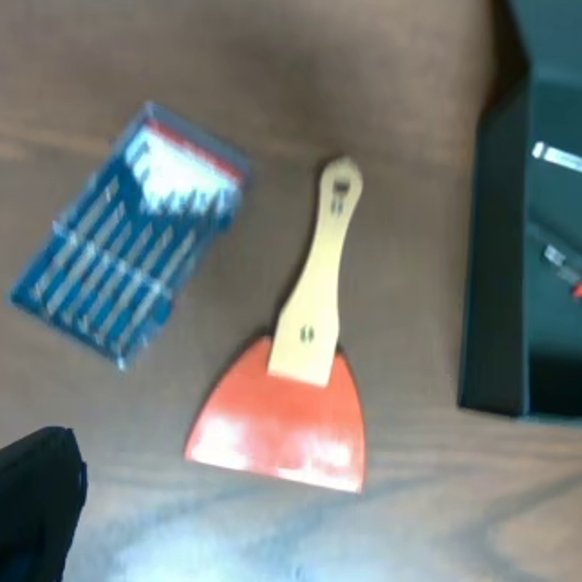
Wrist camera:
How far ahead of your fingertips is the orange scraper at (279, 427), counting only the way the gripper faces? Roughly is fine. Looks like 170mm.
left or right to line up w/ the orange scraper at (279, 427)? Should be left.
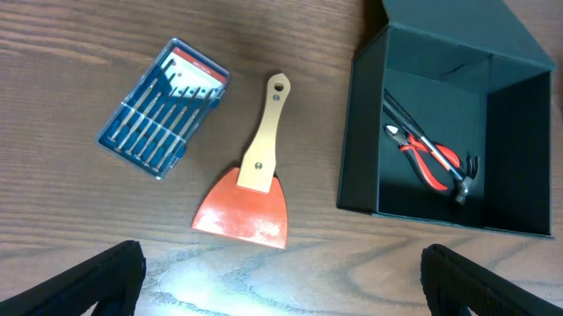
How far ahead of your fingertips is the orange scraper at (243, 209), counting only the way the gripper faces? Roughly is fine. Looks like 164mm.
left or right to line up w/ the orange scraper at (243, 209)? Should be left.
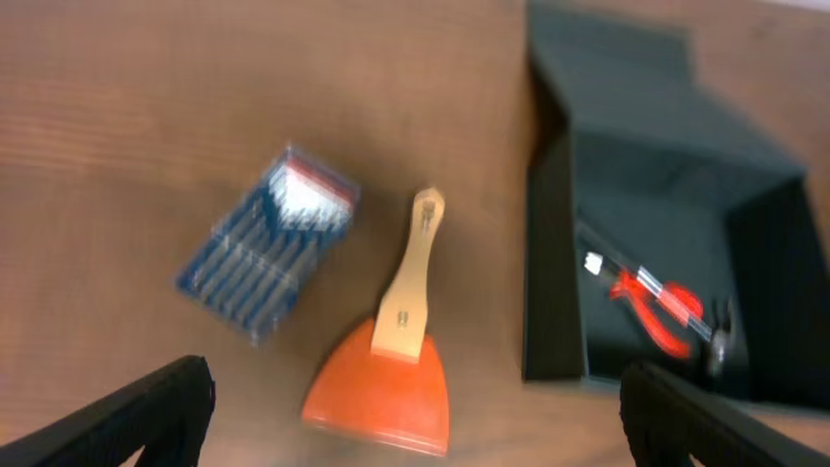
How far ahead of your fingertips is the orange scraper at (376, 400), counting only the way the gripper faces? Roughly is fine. Looks like 127mm.
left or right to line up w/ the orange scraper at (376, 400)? Should be left.
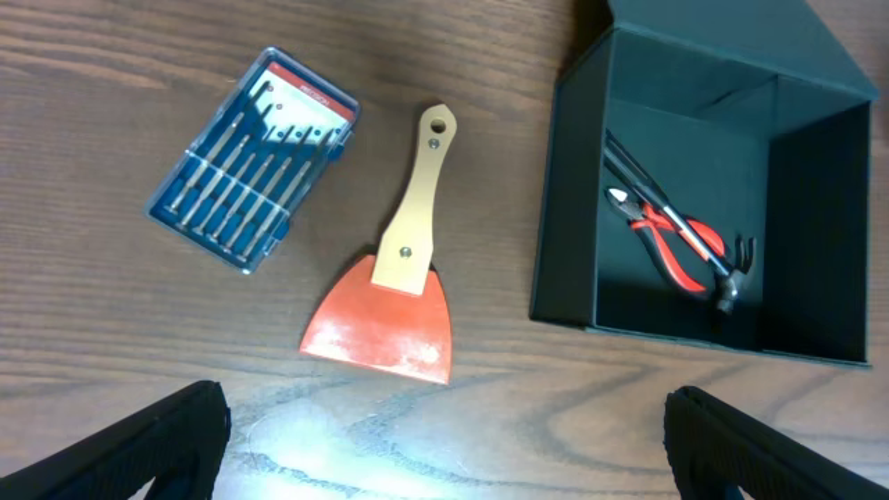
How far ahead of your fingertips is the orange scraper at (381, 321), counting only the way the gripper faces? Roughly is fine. Looks like 165mm.
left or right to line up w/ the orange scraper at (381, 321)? Should be left.
